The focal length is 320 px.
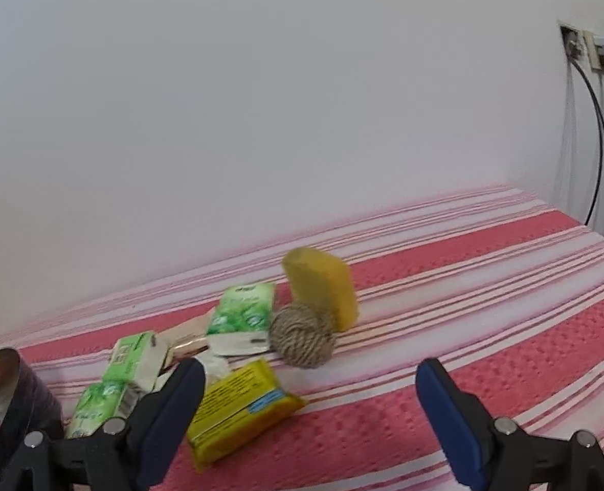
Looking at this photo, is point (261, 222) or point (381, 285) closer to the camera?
point (381, 285)

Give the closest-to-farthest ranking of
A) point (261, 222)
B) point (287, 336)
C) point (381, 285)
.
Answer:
point (287, 336) → point (381, 285) → point (261, 222)

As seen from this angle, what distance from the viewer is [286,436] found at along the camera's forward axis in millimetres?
186

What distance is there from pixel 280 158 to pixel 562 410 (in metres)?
0.388

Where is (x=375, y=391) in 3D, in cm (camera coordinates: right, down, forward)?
(5.2, 10.1, 20.2)

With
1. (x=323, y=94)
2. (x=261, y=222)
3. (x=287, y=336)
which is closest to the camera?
(x=287, y=336)

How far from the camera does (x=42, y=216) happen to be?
36.0 centimetres

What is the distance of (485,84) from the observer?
1.222ft

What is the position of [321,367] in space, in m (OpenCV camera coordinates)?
(0.015, 0.094, 0.232)

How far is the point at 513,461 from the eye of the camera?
4.8 cm

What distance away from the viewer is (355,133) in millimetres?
389

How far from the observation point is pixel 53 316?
443 millimetres

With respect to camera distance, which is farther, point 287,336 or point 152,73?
point 152,73

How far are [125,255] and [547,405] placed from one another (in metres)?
0.509

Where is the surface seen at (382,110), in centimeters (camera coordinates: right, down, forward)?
(10.3, -17.7, 37.9)

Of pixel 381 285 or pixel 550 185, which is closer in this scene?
pixel 381 285

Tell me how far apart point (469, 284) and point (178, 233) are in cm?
36.2

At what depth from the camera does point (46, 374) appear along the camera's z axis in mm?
306

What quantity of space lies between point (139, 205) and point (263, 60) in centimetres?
24.3

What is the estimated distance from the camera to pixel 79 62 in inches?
10.97

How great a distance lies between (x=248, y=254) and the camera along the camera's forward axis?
439 millimetres

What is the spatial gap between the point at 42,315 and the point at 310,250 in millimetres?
542

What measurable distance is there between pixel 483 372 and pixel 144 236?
42.5 centimetres
